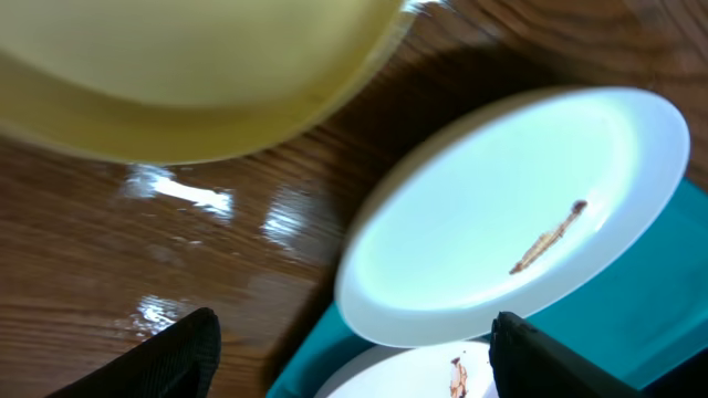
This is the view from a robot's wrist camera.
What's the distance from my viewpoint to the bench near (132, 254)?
0.185 meters
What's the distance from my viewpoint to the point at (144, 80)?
0.144 meters
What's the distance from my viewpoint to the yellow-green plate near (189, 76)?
0.146 meters
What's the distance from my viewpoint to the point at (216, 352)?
0.095 meters
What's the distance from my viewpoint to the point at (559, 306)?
0.299 meters
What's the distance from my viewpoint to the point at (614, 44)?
0.176 meters
